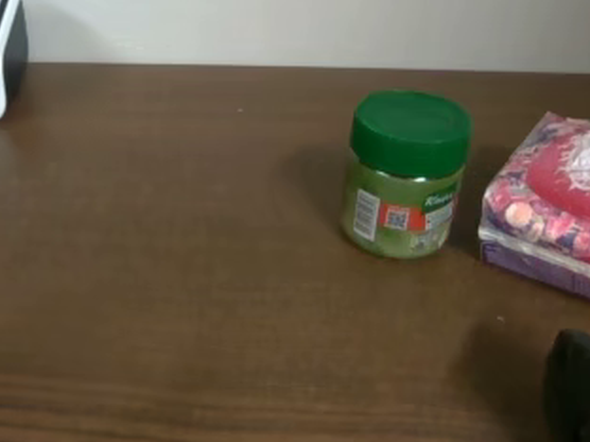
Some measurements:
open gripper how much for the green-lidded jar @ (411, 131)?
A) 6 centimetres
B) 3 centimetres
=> A) 6 centimetres
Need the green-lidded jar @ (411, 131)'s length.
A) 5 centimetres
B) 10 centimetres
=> B) 10 centimetres
